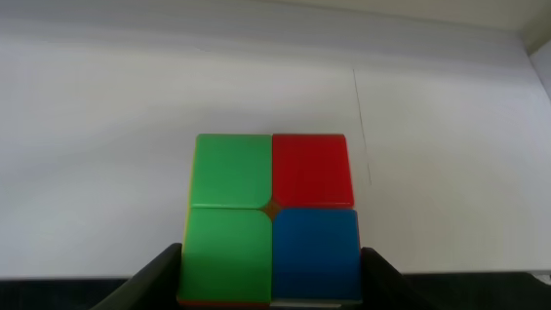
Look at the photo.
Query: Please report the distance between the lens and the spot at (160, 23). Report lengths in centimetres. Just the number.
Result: 22.5
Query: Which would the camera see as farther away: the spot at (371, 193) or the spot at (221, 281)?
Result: spot at (371, 193)
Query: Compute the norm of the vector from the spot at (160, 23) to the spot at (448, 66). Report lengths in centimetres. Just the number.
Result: 22.5
